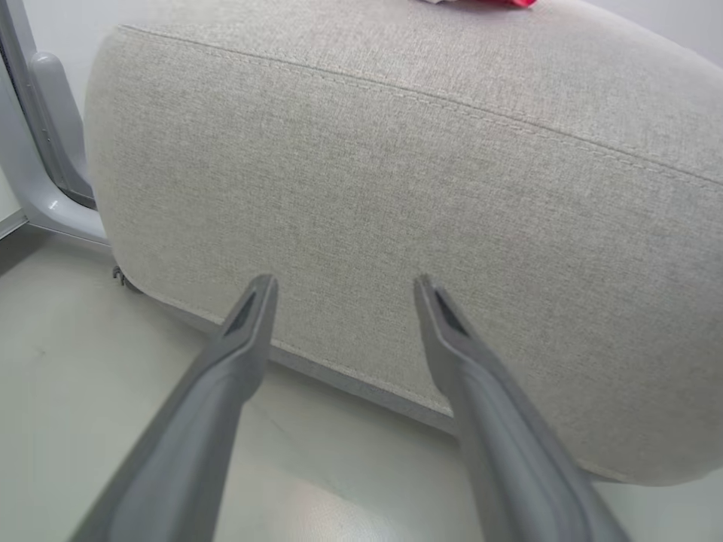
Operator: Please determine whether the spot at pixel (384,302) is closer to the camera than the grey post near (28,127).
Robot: Yes.
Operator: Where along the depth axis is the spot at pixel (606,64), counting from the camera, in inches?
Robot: About 8.1 in.
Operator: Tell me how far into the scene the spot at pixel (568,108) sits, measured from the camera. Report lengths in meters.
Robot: Close to 0.181 m.
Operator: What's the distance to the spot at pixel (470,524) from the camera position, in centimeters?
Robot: Close to 34.6 cm.
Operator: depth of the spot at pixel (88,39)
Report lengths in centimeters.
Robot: Around 45.4 cm.
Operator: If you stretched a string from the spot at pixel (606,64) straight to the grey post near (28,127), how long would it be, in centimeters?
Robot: Best guess: 59.4 cm.
